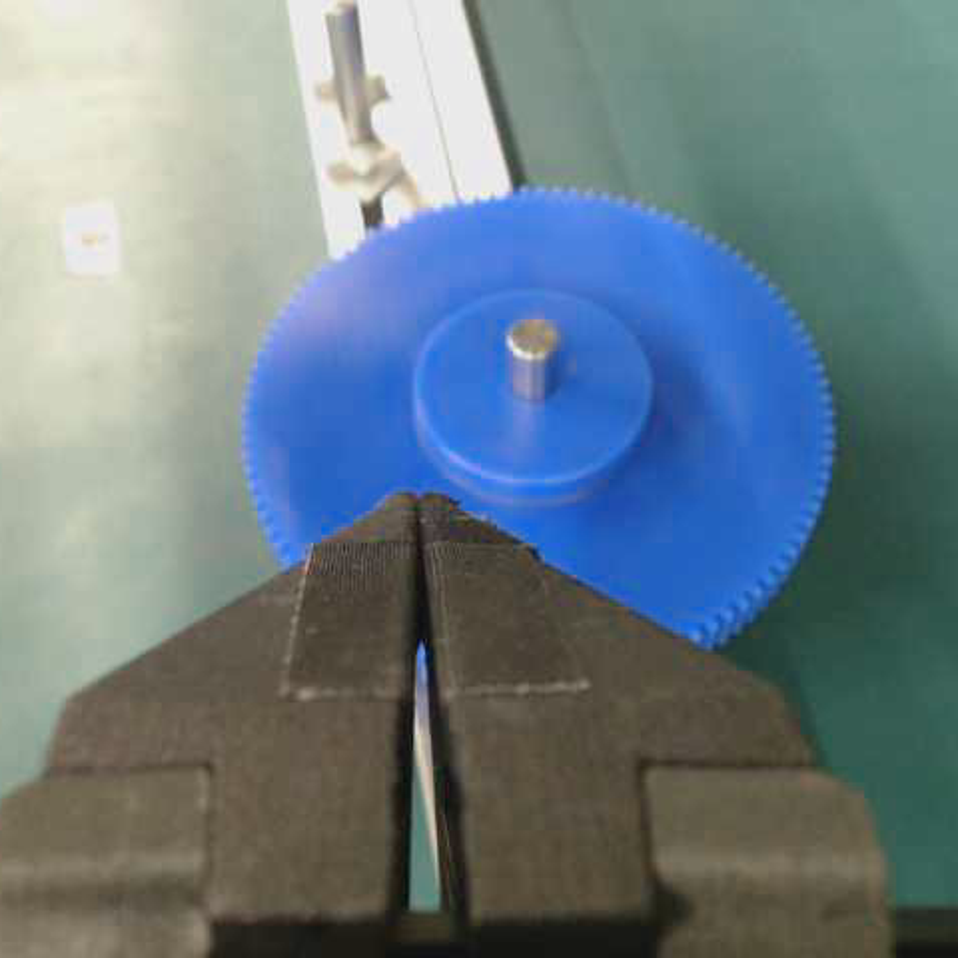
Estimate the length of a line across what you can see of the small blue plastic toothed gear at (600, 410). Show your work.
Real size: about 14.3 cm
Edges: (264, 345), (830, 456)
Apparent size = sqrt((830 - 264)^2 + (456 - 345)^2) = 577 px
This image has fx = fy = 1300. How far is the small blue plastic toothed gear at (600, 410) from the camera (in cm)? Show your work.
Depth = focal length * real size / apparent size = 1300 * 14.3 / 577 = 32.2 cm
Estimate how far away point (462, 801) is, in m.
0.089
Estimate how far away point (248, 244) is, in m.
0.419
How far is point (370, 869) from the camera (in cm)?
8.2
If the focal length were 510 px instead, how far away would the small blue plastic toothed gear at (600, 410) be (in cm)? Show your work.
Depth = focal length * real size / apparent size = 510 * 14.3 / 577 = 12.6 cm
